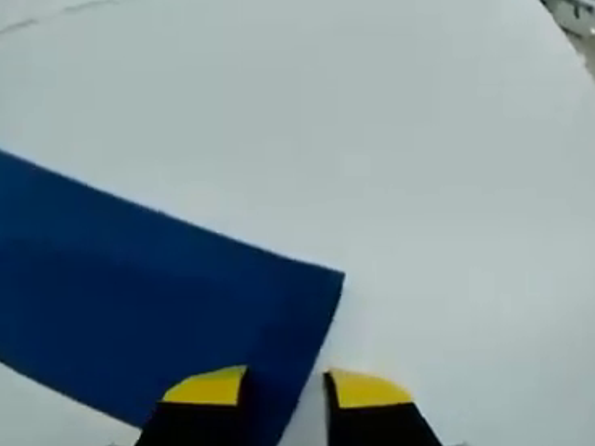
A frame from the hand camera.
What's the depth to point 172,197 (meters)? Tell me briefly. The range from the camera to point 172,197 is 0.155 meters.
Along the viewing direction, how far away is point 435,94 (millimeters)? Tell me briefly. The range from the camera to point 435,94 is 185 millimeters.
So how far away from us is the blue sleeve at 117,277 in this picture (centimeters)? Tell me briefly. The depth of the blue sleeve at 117,277 is 13.6 centimeters.
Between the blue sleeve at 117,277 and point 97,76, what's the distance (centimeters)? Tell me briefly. The segment joining the blue sleeve at 117,277 and point 97,76 has a length of 16.0 centimeters.
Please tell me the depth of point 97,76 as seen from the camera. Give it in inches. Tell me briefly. The camera is separated from point 97,76 by 8.0 inches.
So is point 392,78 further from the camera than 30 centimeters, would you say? nope
